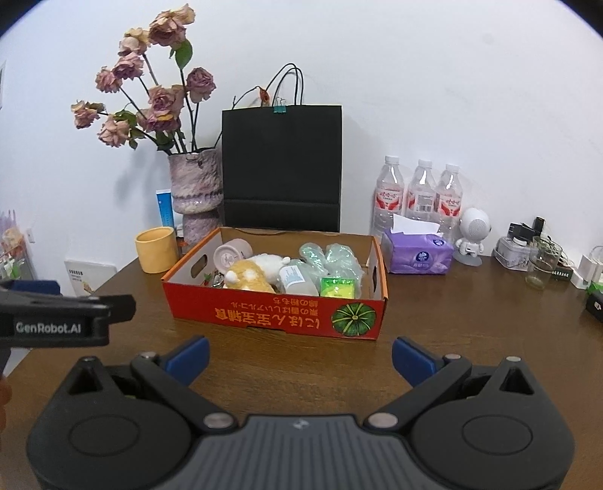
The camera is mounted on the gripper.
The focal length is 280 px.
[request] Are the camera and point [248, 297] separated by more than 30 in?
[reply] No
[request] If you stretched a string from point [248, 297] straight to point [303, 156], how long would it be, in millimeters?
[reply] I get 313 mm.
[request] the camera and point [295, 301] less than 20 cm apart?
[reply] No
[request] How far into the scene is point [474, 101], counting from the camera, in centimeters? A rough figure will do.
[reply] The depth is 48 cm.
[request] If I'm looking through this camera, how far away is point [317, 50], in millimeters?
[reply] Close to 504 mm.
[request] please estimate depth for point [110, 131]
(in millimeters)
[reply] It's roughly 423 mm from the lens.
